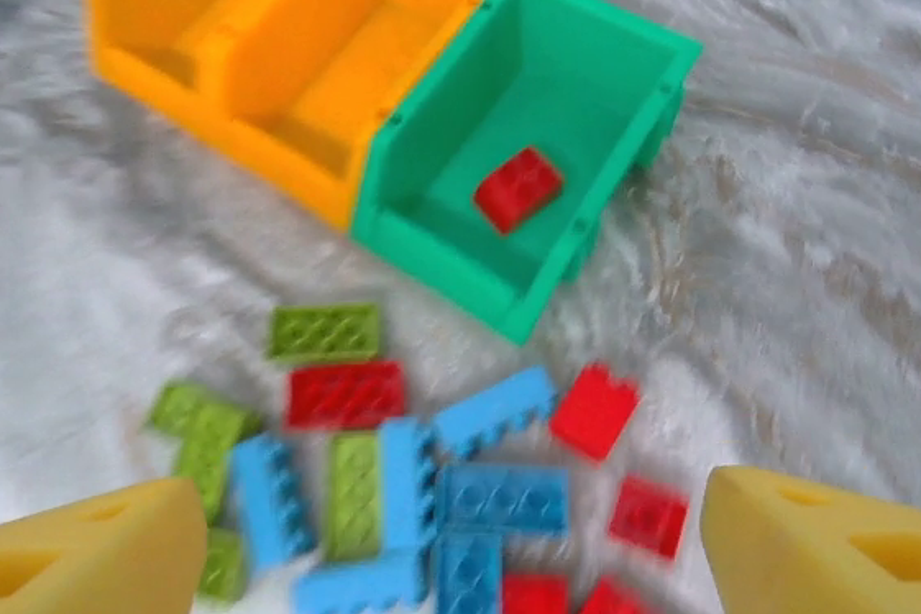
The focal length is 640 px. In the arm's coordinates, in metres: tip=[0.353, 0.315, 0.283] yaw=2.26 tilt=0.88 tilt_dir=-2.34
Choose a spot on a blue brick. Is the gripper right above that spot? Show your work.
Blue brick: at (470, 424)
Spot straight below the gripper: (520, 535)
Error right in the image ≈ -0.021 m
Error up in the image ≈ 0.053 m
Image right, in the arm's axes = (cos(yaw), sin(yaw)) = (cos(2.26), sin(2.26)) = (-0.636, 0.772)
Image up, in the arm's axes = (-sin(yaw), cos(yaw)) = (-0.772, -0.636)
Move = error right * image right + error up * image up = -0.021 * (-0.636, 0.772) + 0.053 * (-0.772, -0.636) = (-0.028, -0.050) m
Goal = tip + move = (0.353, 0.315) + (-0.028, -0.050) = (0.325, 0.265) m
Distance to move = sqrt((-0.028)^2 + (-0.050)^2) = 0.057 m
Lined up (within 0.02 m)? 0.057 >= 0.02, so no
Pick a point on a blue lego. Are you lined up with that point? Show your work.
Blue lego: at (493, 498)
Spot straight below the gripper: (520, 535)
Error right in the image ≈ -0.012 m
Error up in the image ≈ 0.018 m
Image right, in the arm's axes = (cos(yaw), sin(yaw)) = (cos(2.26), sin(2.26)) = (-0.636, 0.772)
Image up, in the arm's axes = (-sin(yaw), cos(yaw)) = (-0.772, -0.636)
Move = error right * image right + error up * image up = -0.012 * (-0.636, 0.772) + 0.018 * (-0.772, -0.636) = (-0.006, -0.021) m
Goal = tip + move = (0.353, 0.315) + (-0.006, -0.021) = (0.347, 0.294) m
Distance to move = sqrt((-0.006)^2 + (-0.021)^2) = 0.022 m
Lined up (within 0.02 m)? 0.022 >= 0.02, so no
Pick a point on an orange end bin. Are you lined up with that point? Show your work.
Orange end bin: at (273, 9)
Spot straight below the gripper: (520, 535)
Error right in the image ≈ -0.128 m
Error up in the image ≈ 0.295 m
Image right, in the arm's axes = (cos(yaw), sin(yaw)) = (cos(2.26), sin(2.26)) = (-0.636, 0.772)
Image up, in the arm's axes = (-sin(yaw), cos(yaw)) = (-0.772, -0.636)
Move = error right * image right + error up * image up = -0.128 * (-0.636, 0.772) + 0.295 * (-0.772, -0.636) = (-0.146, -0.286) m
Goal = tip + move = (0.353, 0.315) + (-0.146, -0.286) = (0.207, 0.029) m
Distance to move = sqrt((-0.146)^2 + (-0.286)^2) = 0.321 m
Lined up (within 0.02 m)? 0.321 >= 0.02, so no
